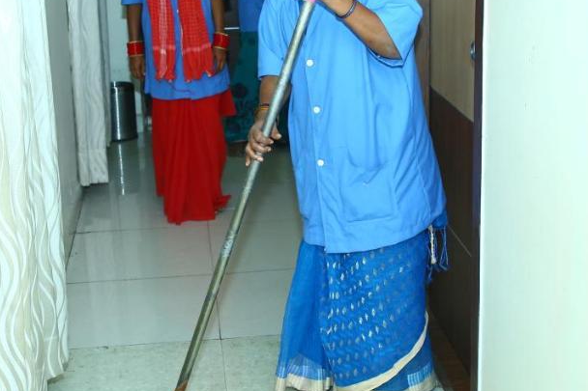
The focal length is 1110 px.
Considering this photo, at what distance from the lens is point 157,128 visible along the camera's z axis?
15.8 ft

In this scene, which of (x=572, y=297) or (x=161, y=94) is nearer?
(x=572, y=297)

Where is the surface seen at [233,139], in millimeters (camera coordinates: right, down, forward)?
(-321, -297, 5845)

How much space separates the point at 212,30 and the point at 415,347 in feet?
7.25

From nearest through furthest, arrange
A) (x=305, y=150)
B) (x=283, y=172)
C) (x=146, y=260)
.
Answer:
1. (x=305, y=150)
2. (x=146, y=260)
3. (x=283, y=172)

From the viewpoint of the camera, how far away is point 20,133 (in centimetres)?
260

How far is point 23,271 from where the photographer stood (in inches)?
99.4

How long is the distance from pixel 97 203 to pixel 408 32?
9.01 ft

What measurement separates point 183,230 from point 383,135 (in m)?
2.01

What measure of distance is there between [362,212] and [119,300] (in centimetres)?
136

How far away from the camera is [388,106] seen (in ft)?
9.17

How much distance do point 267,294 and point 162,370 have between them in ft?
2.21

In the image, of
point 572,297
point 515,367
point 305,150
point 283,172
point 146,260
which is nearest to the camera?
point 572,297

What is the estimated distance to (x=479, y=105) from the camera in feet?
8.46

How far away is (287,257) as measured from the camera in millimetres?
4260

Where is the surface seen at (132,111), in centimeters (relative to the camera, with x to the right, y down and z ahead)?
(-93, -48, 631)

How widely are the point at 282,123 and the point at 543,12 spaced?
342 cm

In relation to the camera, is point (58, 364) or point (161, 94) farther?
point (161, 94)

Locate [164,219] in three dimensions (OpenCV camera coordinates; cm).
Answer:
(-56, 10, 481)

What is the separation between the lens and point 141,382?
10.6 feet

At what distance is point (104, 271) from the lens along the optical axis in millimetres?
4191

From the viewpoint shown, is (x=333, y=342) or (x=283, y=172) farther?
(x=283, y=172)

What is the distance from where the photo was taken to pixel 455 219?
3181mm
